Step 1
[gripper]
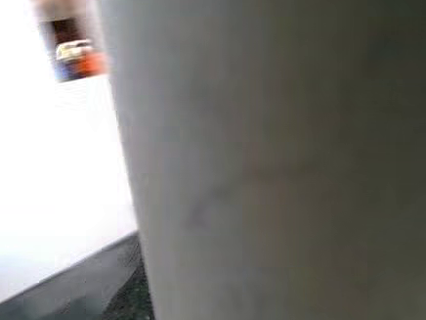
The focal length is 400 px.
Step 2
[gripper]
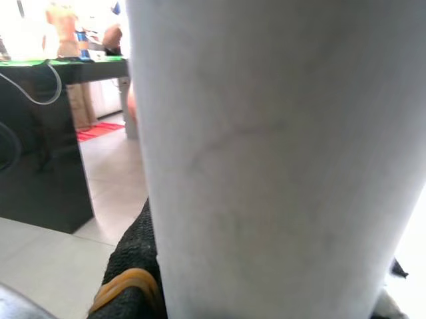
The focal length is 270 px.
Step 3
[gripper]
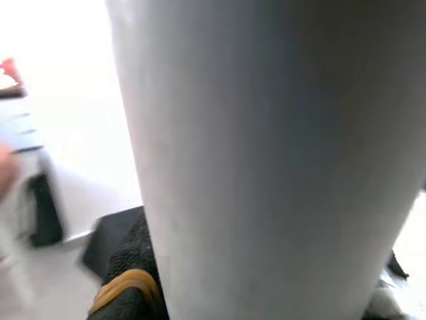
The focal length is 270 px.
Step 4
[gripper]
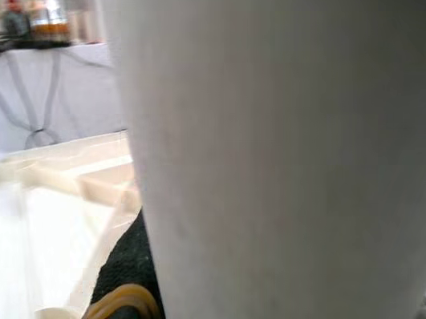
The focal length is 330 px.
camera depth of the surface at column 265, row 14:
1.7 inches
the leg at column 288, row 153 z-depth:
1.9 inches
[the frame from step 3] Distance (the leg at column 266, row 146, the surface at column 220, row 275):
1.3 inches
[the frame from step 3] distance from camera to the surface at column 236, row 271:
2.4 inches
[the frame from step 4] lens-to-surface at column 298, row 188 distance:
2.0 inches
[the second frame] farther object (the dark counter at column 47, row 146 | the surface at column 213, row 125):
the dark counter at column 47, row 146
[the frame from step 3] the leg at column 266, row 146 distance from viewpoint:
1.9 inches
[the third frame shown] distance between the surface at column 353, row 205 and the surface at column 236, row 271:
1.1 inches
